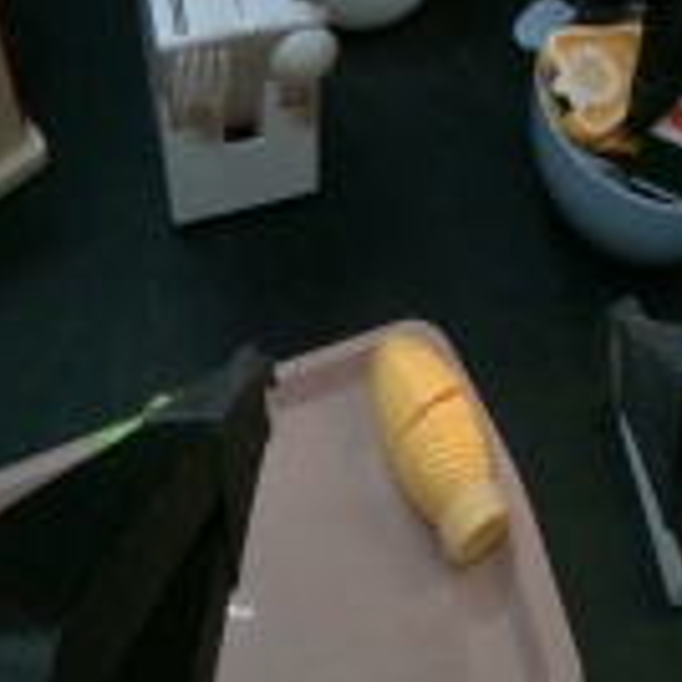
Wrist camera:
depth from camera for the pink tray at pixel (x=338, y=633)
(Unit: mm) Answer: 341
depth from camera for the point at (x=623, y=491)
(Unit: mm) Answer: 370
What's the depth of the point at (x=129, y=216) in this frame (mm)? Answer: 446
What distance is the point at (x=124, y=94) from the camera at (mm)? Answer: 491
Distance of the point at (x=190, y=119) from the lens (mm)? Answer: 389
